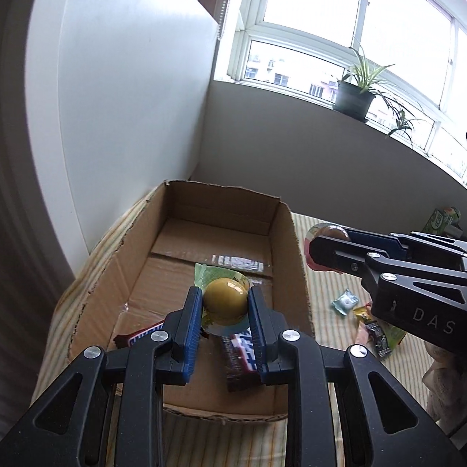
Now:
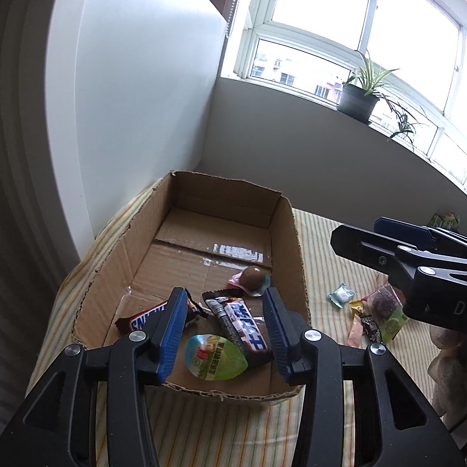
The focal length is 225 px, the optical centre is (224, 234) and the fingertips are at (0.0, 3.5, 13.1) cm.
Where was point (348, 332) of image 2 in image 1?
[353, 340]
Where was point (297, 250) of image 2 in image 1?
[298, 258]
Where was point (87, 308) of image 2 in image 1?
[81, 330]
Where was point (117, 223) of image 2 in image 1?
[112, 236]
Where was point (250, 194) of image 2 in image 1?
[248, 201]
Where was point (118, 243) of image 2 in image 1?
[111, 260]
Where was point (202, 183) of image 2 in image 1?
[198, 192]
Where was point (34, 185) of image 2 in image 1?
[22, 202]
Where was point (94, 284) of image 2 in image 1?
[87, 305]
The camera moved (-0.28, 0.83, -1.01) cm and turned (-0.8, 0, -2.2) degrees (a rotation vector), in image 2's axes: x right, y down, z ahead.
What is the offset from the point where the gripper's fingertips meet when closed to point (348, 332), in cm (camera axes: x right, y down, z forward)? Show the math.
Same point in image 1: (353, 340)
Lens distortion: too large to triangulate
Depth by eye ≈ 21.8 cm
Right of the camera ≈ 14.6 cm
Down from the camera ≈ 11.5 cm
From the fingertips = (right, down, depth) - fingertips = (14.6, 11.5, 21.8) - (0.0, 3.5, 13.1) = (14.6, 8.0, 8.7) cm
Between the fingers? no
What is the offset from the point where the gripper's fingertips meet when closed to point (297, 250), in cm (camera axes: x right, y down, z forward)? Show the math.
Same point in image 1: (298, 258)
Lens distortion: small
Without the rotation = (298, 258) rotated by (0.8, 0, 2.2) degrees = (297, 258)
Shift in y = 258 - 250 = 8 px, too small to triangulate
Depth by eye ≈ 22.0 cm
Right of the camera ≈ 7.4 cm
Down from the camera ≈ 1.6 cm
From the fingertips = (right, down, depth) - fingertips = (7.4, 1.6, 22.0) - (0.0, 3.5, 13.1) = (7.4, -1.9, 8.9) cm
Between the fingers? no
